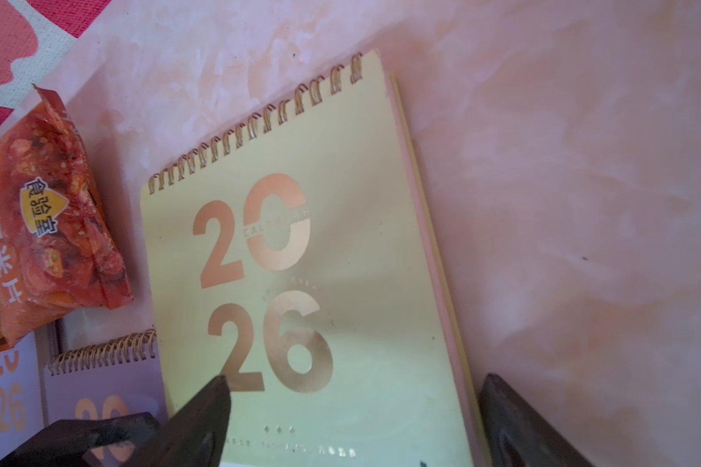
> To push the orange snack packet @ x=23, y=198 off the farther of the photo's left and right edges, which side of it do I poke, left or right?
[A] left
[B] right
A
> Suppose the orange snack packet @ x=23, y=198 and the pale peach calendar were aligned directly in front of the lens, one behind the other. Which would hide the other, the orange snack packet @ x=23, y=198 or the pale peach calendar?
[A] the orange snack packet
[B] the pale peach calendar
B
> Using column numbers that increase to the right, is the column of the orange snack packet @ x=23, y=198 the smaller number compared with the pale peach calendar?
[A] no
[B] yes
B
